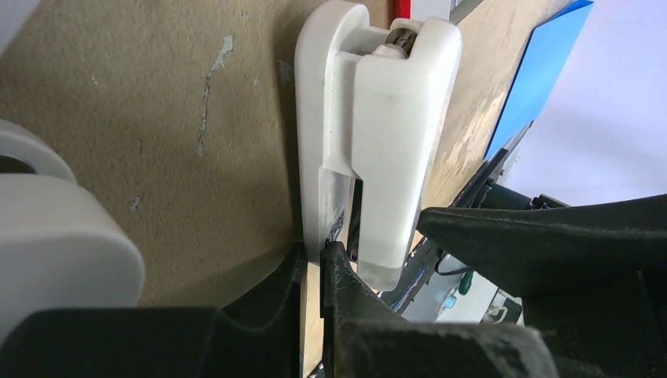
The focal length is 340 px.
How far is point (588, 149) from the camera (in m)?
0.610
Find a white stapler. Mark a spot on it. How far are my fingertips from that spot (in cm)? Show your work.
Where the fingertips would meet: pixel (320, 249), depth ~ 14.8 cm
White stapler: pixel (374, 74), depth ~ 7.4 cm
Ahead = object depth - fingertip depth = 7.4 - 14.8 = -7.4 cm
Right of the fingertips ~ 1.5 cm
Down from the fingertips ~ -5.1 cm
Distance = sqrt(ahead**2 + right**2 + down**2) = sqrt((-7.4)**2 + 1.5**2 + (-5.1)**2) = 9.1 cm
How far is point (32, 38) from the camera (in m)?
0.053
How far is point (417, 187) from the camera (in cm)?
9.4
